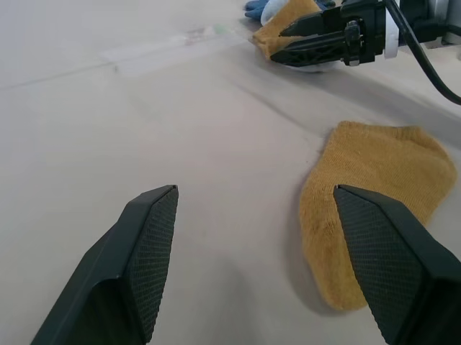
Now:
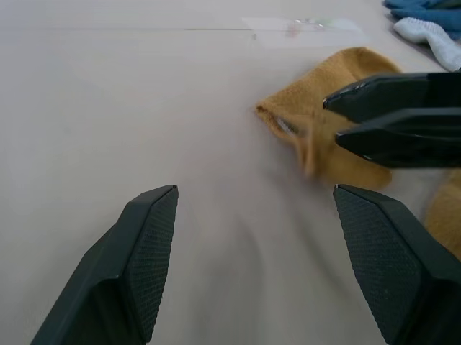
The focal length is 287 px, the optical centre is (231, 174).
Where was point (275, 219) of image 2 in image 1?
hidden
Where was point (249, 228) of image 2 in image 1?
hidden
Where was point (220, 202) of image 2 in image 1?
[72, 265]
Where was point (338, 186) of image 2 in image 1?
on the gripper
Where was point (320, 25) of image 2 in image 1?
[191, 37]
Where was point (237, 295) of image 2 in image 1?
out of view
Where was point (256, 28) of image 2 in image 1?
[119, 58]
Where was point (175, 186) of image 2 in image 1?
on the gripper
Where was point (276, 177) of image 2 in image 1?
hidden
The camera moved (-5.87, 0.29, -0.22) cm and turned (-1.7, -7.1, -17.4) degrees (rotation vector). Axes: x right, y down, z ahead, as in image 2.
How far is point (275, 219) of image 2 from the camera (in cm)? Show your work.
Same point in image 1: hidden, so can't triangulate
Depth ≈ 14.1 cm
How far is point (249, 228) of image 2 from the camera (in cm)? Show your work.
Same point in image 1: hidden, so can't triangulate
Depth ≈ 13.4 cm
